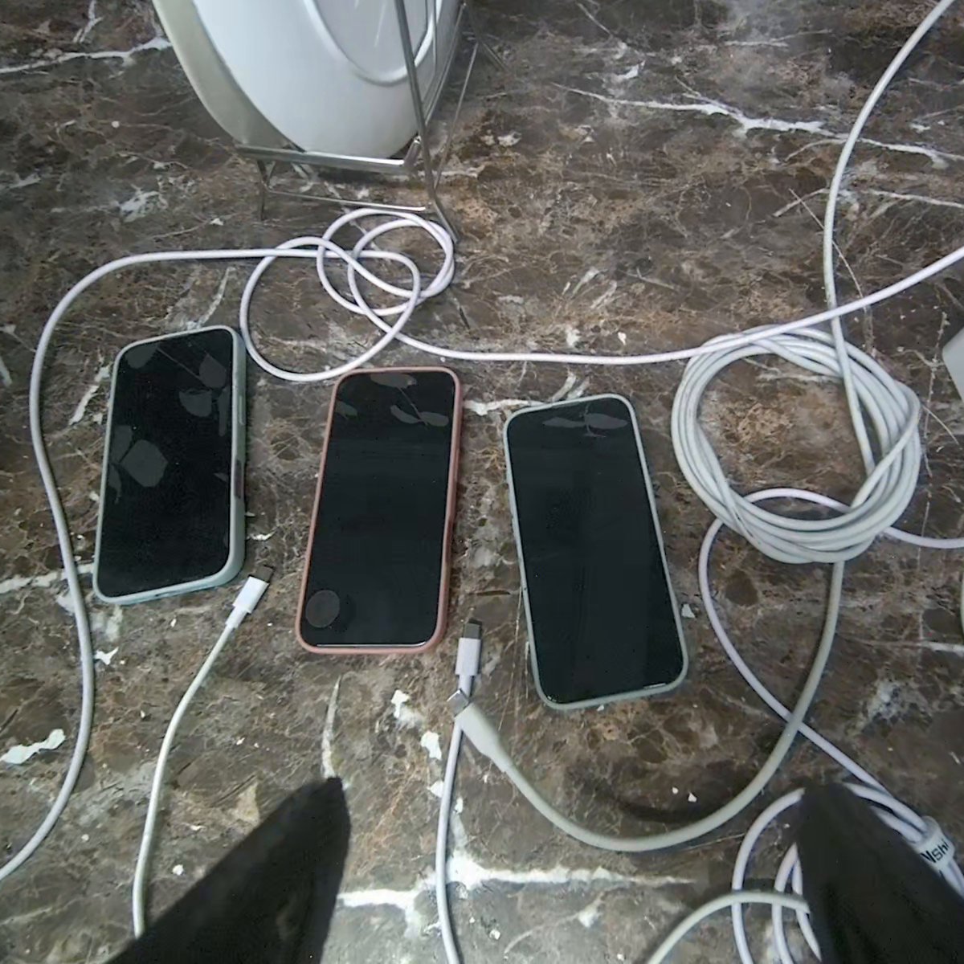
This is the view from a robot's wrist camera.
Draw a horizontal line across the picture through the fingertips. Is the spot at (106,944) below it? yes
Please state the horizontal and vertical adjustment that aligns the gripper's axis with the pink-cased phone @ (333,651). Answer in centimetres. left by 11.4 centimetres and down by 9.5 centimetres
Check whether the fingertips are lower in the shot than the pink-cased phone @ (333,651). yes
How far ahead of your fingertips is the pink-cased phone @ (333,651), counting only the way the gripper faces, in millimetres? approx. 141 millimetres
